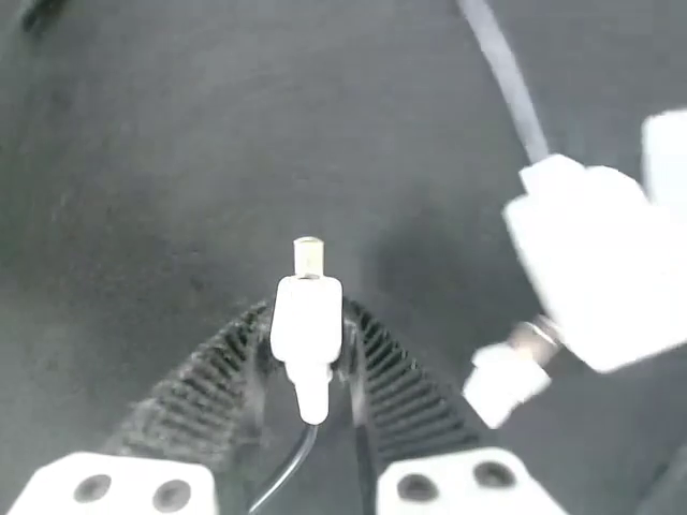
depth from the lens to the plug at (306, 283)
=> Roughly 12.2 cm.
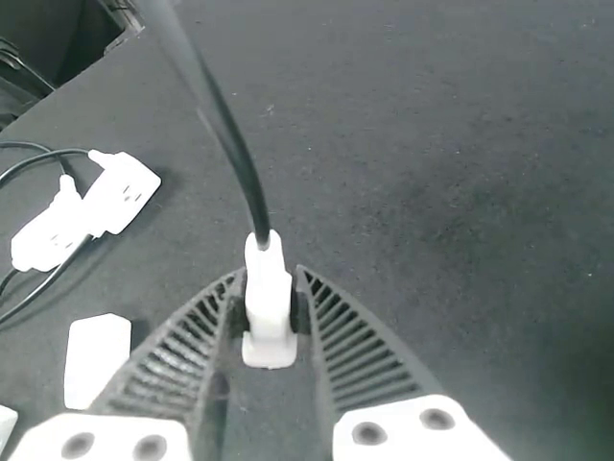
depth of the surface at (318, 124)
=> Roughly 27.6 cm.
